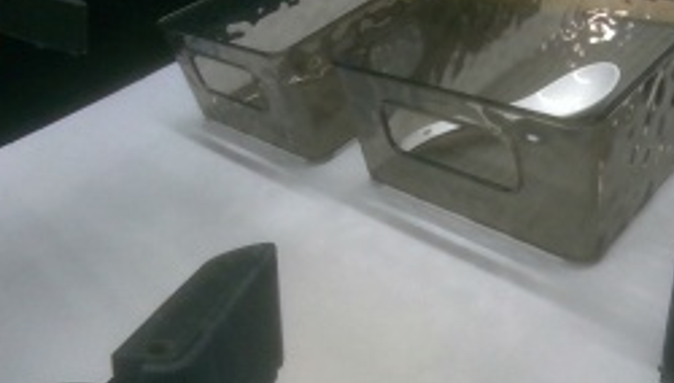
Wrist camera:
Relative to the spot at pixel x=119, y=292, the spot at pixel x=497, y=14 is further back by 2.3 inches.
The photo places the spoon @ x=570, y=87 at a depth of 13.3 inches.
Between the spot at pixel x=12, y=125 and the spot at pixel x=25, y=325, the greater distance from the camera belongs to the spot at pixel x=12, y=125.
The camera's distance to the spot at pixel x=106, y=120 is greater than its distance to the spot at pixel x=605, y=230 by 10.9 inches.
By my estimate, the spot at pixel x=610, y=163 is 8.9 inches from the camera.
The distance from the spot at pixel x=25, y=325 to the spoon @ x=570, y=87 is 13.0 inches.
